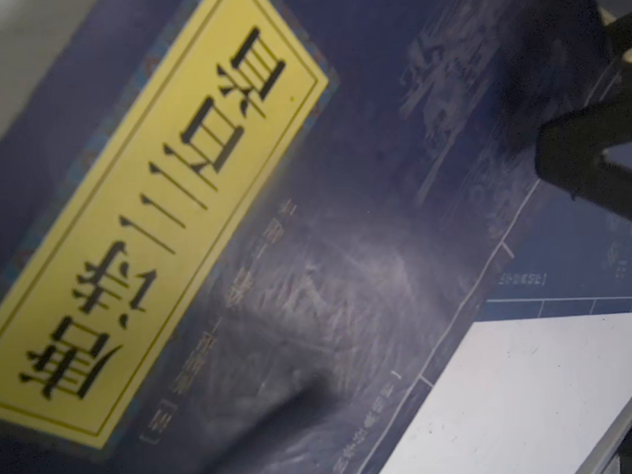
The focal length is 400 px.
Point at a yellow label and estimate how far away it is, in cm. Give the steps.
Position in the image: (66, 349)
Opposite edges: (18, 424), (284, 22)
Size in the image = sqrt((284 - 18)**2 + (424 - 22)**2) = 482 px
Actual size ~ 8.9 cm
Depth = focal length * actual size / size in the image = 400 * 8.9 / 482 = 7.4 cm
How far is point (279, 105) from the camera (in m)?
0.082
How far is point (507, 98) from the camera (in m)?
0.115
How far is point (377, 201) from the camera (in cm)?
10.1
